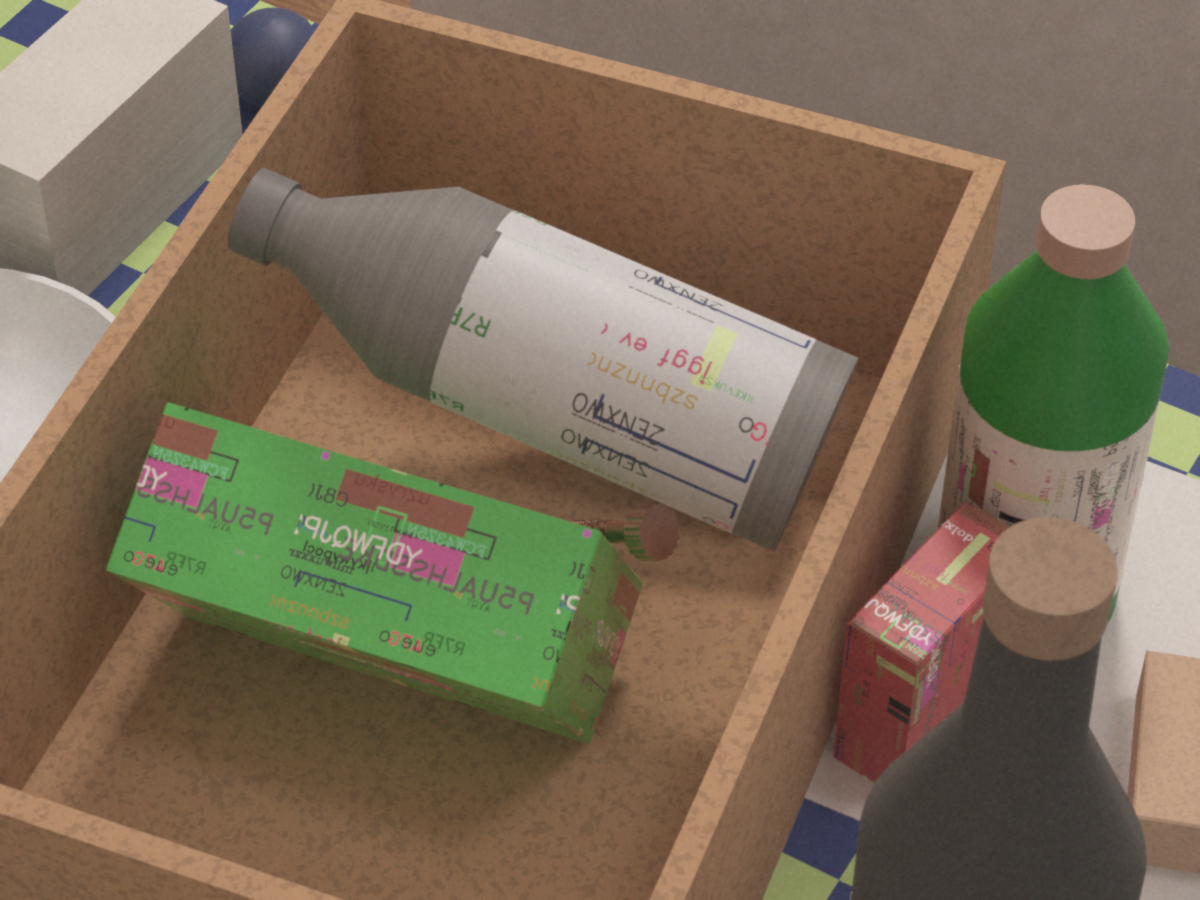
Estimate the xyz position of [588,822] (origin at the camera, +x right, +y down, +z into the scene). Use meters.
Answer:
(-0.004, 0.127, 1.009)

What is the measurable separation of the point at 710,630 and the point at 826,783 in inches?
2.98

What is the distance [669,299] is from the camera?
0.959m

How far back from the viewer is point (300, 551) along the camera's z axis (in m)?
0.977

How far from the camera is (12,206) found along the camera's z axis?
1.140 metres

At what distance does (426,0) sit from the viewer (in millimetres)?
1701

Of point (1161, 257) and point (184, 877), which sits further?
point (1161, 257)

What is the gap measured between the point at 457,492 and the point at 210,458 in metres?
0.086

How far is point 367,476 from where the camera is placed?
979 mm

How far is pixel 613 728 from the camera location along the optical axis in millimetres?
1036

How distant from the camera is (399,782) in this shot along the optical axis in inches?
40.17

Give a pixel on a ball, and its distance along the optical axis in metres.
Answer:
[266, 50], 1.225 metres

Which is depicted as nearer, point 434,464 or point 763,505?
point 763,505

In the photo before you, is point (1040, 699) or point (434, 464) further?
point (434, 464)

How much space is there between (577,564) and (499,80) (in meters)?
0.235

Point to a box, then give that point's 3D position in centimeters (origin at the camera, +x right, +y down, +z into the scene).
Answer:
[914, 645], at (10.3, 6.4, 96.8)

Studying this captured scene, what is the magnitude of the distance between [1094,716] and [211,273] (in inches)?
13.73

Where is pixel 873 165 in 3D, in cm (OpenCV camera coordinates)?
(9.9, -10.3, 107.2)

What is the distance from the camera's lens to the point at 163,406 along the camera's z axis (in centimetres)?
104.3
